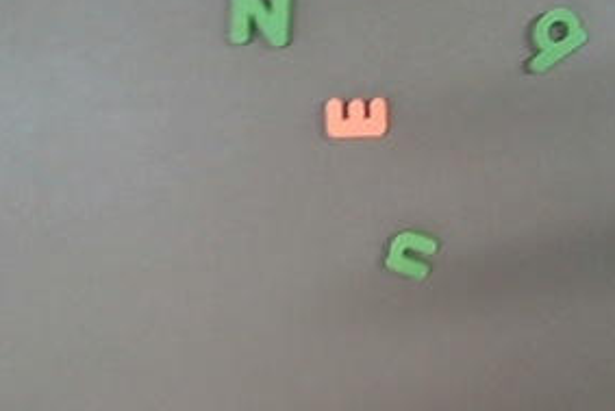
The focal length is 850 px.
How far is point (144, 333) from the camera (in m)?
0.484
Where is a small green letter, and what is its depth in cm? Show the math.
Pixel: (264, 16)
Edges: (232, 12), (292, 16)
Size in pixels = sqrt((292 - 232)**2 + (16 - 12)**2) = 60 px
True size ~ 3.2 cm
Distance = focal length * true size / size in pixels = 850 * 3.2 / 60 = 45.3 cm
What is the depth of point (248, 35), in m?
0.444
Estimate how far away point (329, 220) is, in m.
0.472
